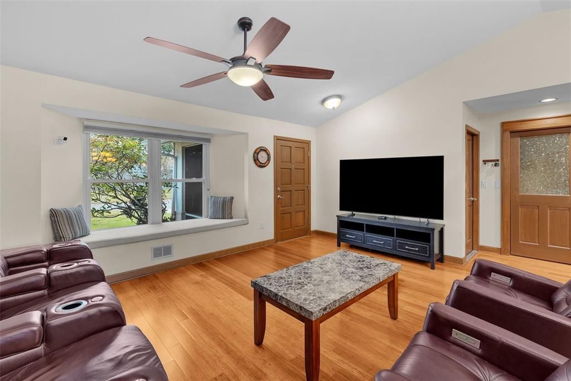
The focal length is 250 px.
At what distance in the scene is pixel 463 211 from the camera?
3619 mm

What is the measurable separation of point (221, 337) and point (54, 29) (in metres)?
2.86

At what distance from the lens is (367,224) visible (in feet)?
14.1

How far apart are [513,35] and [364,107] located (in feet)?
6.77

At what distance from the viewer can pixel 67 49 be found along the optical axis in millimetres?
2326

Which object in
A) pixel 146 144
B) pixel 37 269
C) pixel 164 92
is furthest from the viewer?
pixel 146 144

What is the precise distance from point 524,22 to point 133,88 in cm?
475

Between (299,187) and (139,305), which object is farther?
(299,187)

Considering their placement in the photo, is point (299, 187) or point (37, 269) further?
point (299, 187)

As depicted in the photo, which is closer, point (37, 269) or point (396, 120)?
point (37, 269)

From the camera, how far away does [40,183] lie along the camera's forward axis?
2.69m

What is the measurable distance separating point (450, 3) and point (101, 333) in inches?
153

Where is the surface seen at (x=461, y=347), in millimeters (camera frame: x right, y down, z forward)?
(882, 785, 1271)

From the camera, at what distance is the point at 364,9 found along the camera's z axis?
2.44 m

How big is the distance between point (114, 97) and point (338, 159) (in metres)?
3.75

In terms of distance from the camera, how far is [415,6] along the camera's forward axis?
2.49 metres

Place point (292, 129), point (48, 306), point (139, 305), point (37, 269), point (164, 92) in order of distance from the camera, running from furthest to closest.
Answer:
point (292, 129) → point (164, 92) → point (139, 305) → point (37, 269) → point (48, 306)

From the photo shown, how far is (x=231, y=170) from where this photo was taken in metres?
4.64

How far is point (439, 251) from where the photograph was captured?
3.80 m

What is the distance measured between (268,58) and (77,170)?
287cm

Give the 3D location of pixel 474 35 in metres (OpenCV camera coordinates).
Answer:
(2.35, -1.92, 3.16)

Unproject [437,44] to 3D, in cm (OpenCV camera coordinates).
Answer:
(191, -184, 320)

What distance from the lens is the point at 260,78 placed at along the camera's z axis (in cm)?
202
